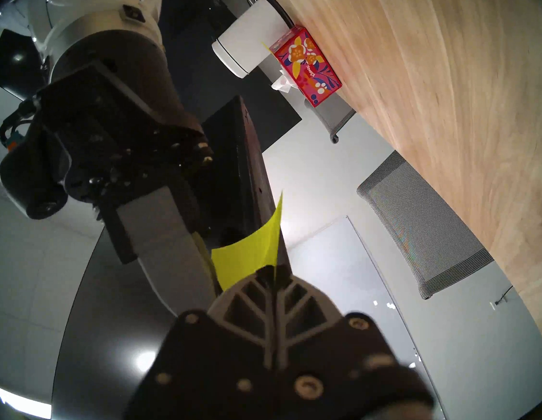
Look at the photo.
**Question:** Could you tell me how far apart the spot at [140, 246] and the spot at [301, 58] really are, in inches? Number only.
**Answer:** 30.1

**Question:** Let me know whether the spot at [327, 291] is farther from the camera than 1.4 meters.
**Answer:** yes

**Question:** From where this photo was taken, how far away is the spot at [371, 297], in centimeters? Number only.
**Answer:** 225.1

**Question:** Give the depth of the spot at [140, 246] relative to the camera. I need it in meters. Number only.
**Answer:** 0.097

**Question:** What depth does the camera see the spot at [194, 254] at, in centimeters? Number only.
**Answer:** 10.3

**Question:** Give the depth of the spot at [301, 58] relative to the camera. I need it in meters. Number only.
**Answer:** 0.675

